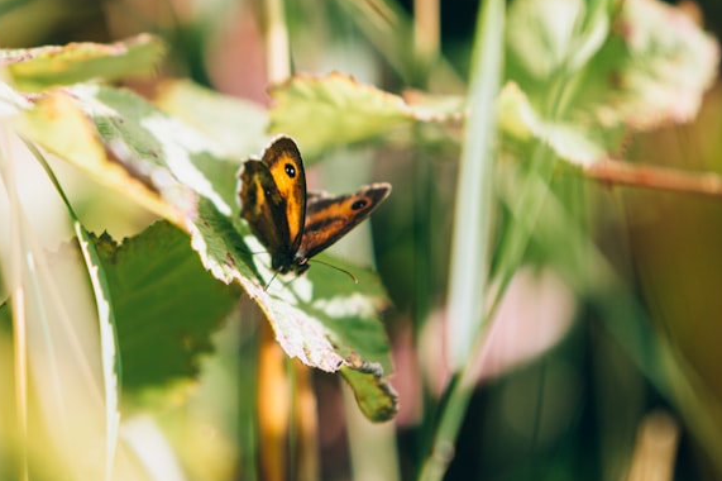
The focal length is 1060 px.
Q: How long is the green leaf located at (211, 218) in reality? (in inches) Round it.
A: 3in
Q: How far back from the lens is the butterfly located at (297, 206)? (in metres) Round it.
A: 0.20m
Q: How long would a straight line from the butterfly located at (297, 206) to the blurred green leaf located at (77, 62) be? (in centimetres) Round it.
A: 5cm
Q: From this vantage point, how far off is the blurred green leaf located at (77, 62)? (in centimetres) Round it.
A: 21cm
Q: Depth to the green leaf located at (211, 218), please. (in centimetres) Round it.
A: 19cm
